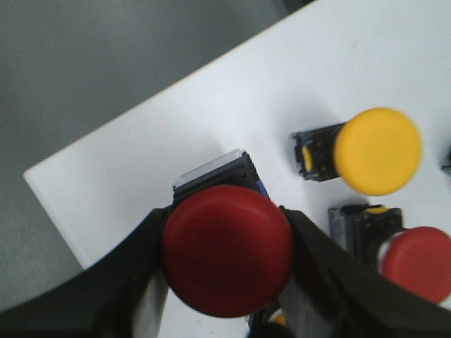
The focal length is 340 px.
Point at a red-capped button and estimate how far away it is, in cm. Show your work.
Pixel: (229, 246)
Edges: (227, 186), (227, 317)
Apparent size = 317 - 186 = 131 px
True size ≈ 3.7 cm
Depth = focal length * true size / apparent size = 340 * 3.7 / 131 = 9.6 cm
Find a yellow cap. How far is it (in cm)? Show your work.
Pixel: (378, 144)
Edges: (343, 178), (413, 125)
Apparent size = sqrt((413 - 343)^2 + (178 - 125)^2) = 88 px
True size ≈ 3.8 cm
Depth = focal length * true size / apparent size = 340 * 3.8 / 88 = 14.7 cm
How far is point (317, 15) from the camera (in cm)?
21.9
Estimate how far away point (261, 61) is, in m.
0.218
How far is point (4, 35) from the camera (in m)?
0.906
